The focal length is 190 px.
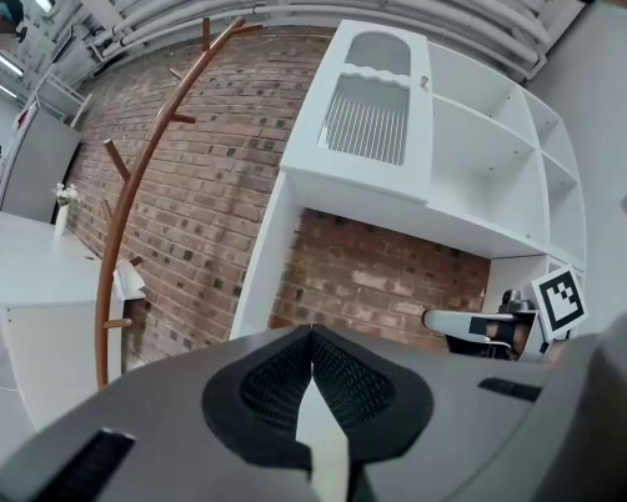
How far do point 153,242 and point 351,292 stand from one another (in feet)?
2.88

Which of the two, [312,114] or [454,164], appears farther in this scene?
[454,164]

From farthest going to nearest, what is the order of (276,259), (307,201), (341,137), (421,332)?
1. (421,332)
2. (307,201)
3. (276,259)
4. (341,137)

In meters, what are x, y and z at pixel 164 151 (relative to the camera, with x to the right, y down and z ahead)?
(-0.774, -0.497, 0.738)

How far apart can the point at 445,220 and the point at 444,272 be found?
0.35 meters

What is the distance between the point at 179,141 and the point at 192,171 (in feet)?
0.78

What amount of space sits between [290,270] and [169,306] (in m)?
0.56

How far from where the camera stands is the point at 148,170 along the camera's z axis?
0.74 m

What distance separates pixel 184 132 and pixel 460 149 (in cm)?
121.5

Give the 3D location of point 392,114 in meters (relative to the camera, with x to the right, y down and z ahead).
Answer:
(0.182, -0.305, 0.344)

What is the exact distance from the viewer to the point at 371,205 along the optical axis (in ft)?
1.38

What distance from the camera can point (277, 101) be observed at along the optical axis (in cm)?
71.0

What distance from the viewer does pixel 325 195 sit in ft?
1.46

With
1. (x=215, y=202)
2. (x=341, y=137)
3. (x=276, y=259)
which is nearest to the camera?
(x=341, y=137)

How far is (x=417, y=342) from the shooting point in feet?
2.01

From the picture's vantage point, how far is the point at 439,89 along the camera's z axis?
523 millimetres

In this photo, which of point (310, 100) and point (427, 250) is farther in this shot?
point (427, 250)

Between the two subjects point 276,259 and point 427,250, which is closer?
point 276,259

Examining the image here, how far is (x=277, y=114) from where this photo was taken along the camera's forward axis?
2.312 feet

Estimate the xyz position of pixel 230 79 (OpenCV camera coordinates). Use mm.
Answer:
(-460, -939, 744)

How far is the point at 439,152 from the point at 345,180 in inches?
18.98

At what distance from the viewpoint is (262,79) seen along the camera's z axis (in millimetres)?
728

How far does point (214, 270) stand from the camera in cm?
67.7
